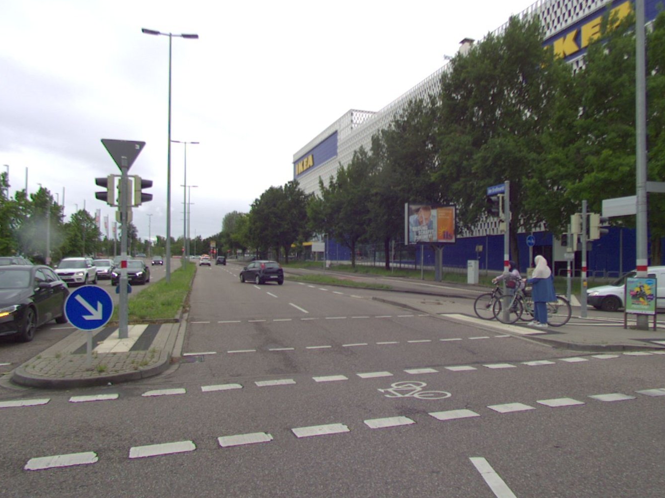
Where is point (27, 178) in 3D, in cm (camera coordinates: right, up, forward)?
(-3497, 791, 5730)

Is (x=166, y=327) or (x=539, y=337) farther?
(x=166, y=327)

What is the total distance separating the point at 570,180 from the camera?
26.5 m

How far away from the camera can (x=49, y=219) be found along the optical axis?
212 feet

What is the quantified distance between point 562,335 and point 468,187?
2568 cm

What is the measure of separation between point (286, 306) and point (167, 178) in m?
11.0

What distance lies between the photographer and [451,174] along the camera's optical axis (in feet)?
126

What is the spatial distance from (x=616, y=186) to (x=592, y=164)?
1.55 m

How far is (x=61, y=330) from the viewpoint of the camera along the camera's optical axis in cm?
1122

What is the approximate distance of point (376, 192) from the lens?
46.4 meters

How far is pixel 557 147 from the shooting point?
28772mm

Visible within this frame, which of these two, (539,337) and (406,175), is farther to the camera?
(406,175)

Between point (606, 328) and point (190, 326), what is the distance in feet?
33.2

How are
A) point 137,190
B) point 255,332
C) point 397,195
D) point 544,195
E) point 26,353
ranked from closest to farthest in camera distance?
point 26,353, point 137,190, point 255,332, point 544,195, point 397,195

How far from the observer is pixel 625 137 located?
25.0 metres

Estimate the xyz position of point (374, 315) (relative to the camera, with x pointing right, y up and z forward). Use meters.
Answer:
(1.22, -1.87, 14.38)

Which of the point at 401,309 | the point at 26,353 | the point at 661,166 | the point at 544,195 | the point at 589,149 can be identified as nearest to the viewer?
the point at 26,353

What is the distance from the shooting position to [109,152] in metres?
9.87

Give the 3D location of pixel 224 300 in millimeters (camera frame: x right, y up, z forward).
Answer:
(-4085, -1907, 18919)

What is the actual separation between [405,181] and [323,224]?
26.2 m

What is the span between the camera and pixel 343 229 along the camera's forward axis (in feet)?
202

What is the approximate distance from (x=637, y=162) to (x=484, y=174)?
1025 cm

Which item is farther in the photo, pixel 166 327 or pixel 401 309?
pixel 401 309
